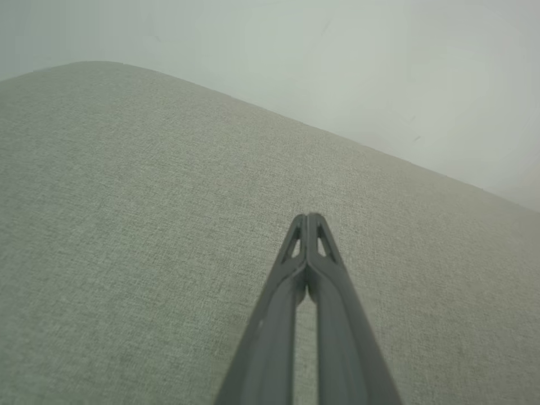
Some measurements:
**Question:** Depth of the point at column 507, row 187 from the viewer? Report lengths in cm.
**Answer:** 61.0 cm

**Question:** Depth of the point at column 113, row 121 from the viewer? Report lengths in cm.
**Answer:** 29.0 cm

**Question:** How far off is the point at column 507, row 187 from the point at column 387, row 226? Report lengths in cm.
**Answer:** 60.0 cm

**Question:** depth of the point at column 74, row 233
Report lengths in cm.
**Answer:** 18.4 cm

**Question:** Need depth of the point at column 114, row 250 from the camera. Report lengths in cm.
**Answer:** 18.1 cm

